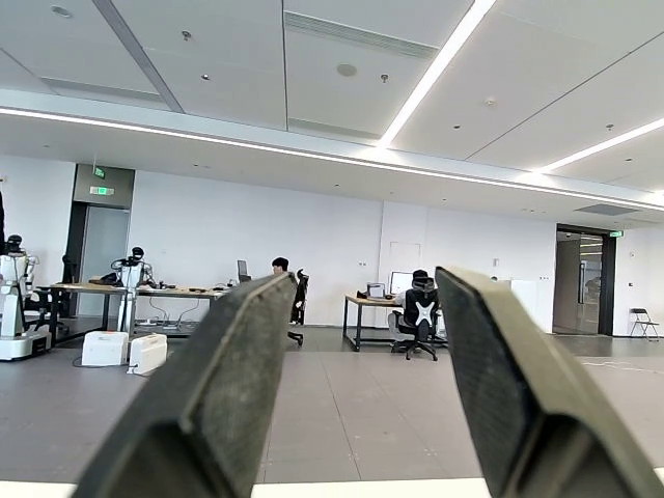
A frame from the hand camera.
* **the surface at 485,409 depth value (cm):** 6.6
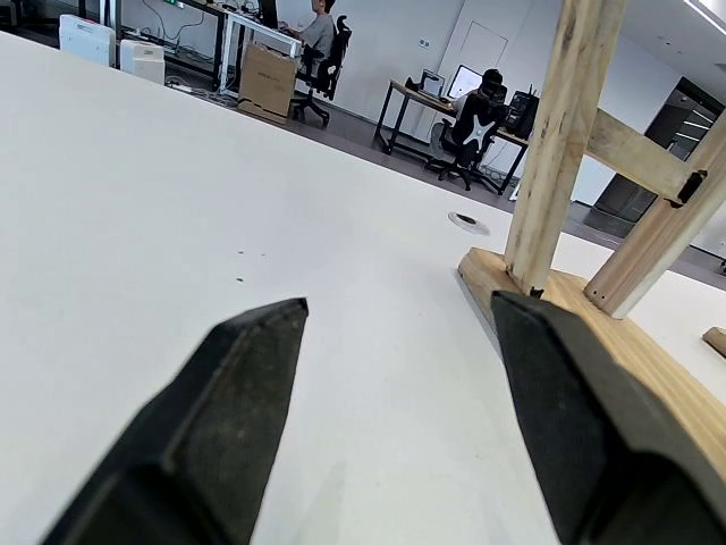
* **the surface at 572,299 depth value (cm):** 30.8
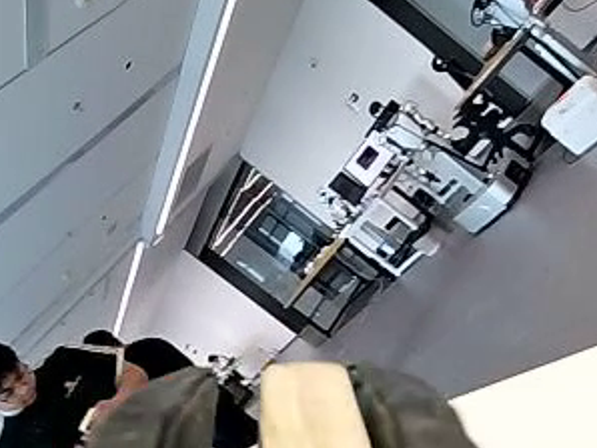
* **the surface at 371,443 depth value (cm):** 7.4
